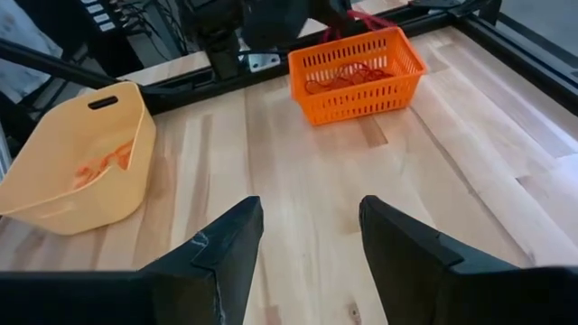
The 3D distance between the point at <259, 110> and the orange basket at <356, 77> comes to 14.8 cm.
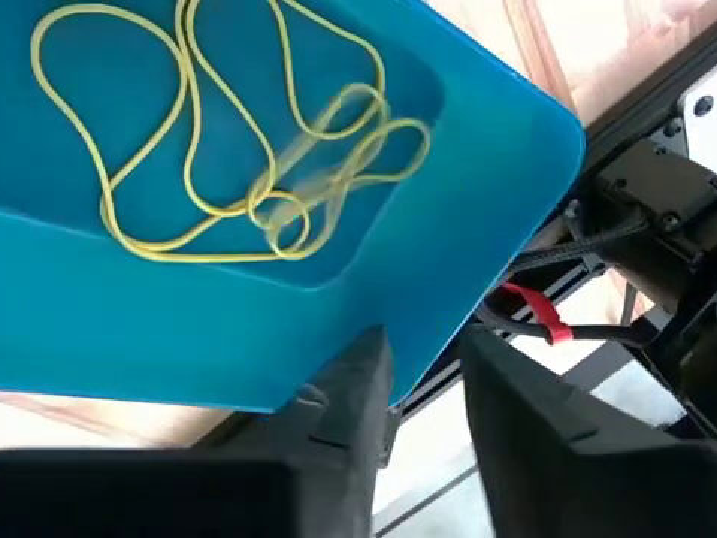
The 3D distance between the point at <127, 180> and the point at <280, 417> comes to 13.8 cm.
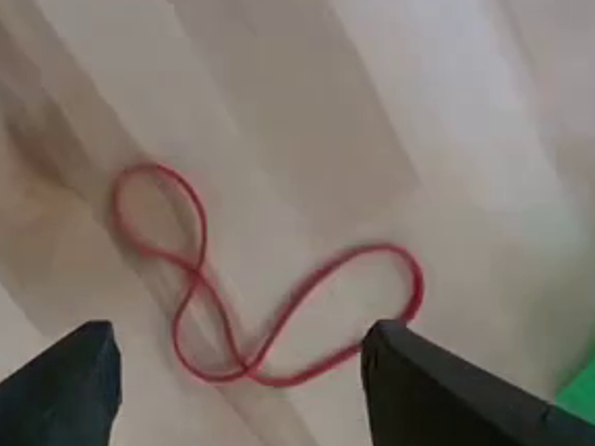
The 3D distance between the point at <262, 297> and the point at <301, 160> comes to 4.6 cm.
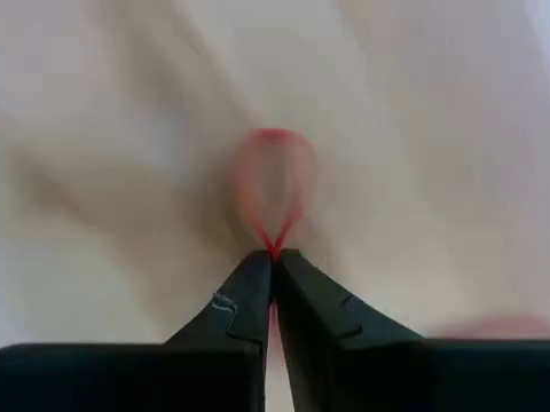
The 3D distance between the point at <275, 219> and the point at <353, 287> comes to 3.3 cm.
